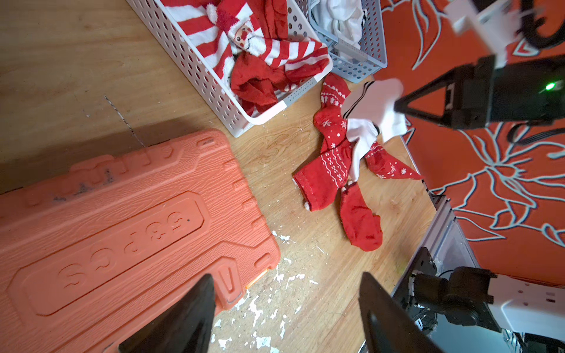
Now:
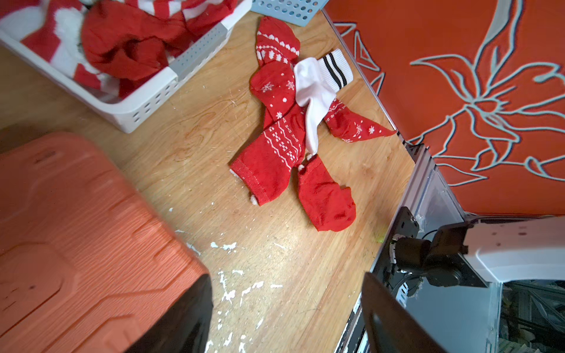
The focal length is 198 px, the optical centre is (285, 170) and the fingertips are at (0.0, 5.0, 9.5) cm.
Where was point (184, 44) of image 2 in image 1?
[283, 86]
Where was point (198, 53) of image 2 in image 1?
[299, 94]
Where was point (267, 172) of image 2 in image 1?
[319, 186]
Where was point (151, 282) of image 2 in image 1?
[247, 240]
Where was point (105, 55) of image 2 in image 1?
[240, 86]
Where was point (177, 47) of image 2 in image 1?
[277, 87]
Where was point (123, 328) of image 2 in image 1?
[229, 265]
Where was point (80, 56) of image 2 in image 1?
[227, 84]
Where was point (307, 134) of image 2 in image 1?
[352, 163]
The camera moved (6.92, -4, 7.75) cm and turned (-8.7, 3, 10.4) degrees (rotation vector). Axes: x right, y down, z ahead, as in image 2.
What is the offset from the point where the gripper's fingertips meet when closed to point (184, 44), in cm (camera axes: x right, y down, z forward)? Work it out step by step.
Match in image 1: (283, 86)
Lens distortion: small
Corrected for the turn = (283, 86) rotated by (8.7, -3, -10.4) degrees = (253, 50)
Shift in x = 253 − 184 = 69 px
Pixels from centre = 253 − 285 = -32 px
Depth = (focal length × move right − pixels from centre × move ahead) / shift = (198 × 6.92 − (-32) × 7.75) / 69 = (1370.16 − (-248)) / 69 = 1618.16 / 69 = 23.5 cm
Right of the camera ≈ -12.1 cm
Down from the camera ≈ -14.0 cm
From the fingertips = (right, down, depth) − fingertips = (-12.1, -14.0, 23.5) − (0.0, 5.0, 9.5) = (-12.1, -19.0, 14.0) cm
Between the fingers? no
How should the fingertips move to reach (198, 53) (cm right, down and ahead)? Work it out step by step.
Match in image 1: (299, 94)
Lens distortion: small
Corrected for the turn = (299, 94) rotated by (8.7, -3, -10.4) degrees = (271, 57)
Shift in x = 271 − 198 = 73 px
Pixels from centre = 271 − 285 = -14 px
Depth = (focal length × move right − pixels from centre × move ahead) / shift = (198 × 6.92 − (-14) × 7.75) / 73 = (1370.16 − (-108.5)) / 73 = 1478.66 / 73 = 20.3 cm
Right of the camera ≈ -8.9 cm
Down from the camera ≈ -11.3 cm
From the fingertips = (right, down, depth) − fingertips = (-8.9, -11.3, 20.3) − (0.0, 5.0, 9.5) = (-8.9, -16.3, 10.8) cm
Between the fingers? no
